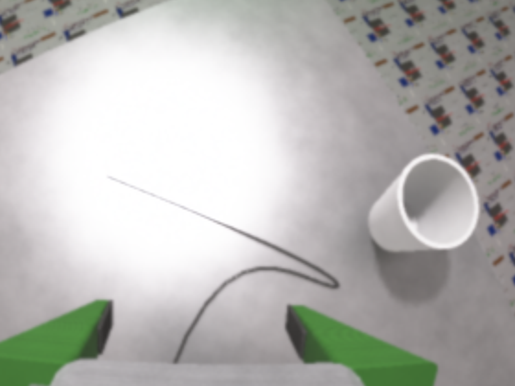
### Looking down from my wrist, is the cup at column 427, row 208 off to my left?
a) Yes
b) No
b) No

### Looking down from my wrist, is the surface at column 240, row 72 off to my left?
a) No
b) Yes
a) No

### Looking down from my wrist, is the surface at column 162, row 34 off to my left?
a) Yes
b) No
a) Yes

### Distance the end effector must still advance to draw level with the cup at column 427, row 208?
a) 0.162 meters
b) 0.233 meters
b) 0.233 meters

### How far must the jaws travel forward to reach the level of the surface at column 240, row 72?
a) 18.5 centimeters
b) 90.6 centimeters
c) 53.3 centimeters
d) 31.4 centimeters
d) 31.4 centimeters

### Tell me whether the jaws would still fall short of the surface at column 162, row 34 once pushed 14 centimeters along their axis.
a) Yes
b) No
a) Yes

